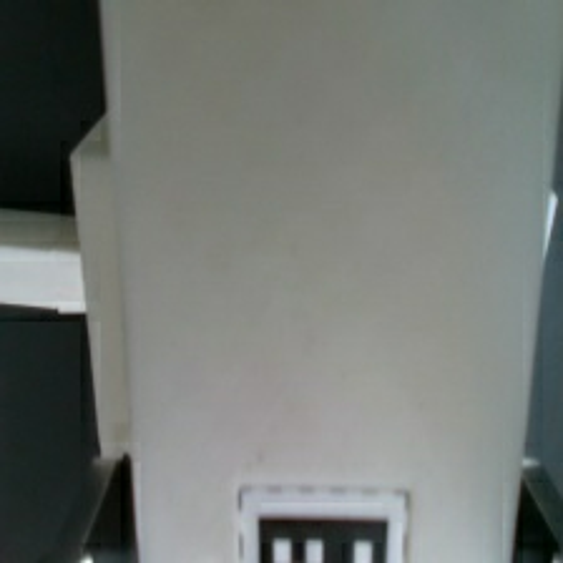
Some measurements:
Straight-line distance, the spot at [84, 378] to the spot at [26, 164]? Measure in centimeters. 8.2 centimeters.
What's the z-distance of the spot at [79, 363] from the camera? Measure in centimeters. 25.7 centimeters.
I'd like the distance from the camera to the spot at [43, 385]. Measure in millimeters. 261 millimeters.
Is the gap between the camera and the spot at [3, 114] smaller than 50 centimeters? Yes.
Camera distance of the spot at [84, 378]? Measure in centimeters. 26.0 centimeters.
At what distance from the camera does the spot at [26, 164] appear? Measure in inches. 9.0 inches.
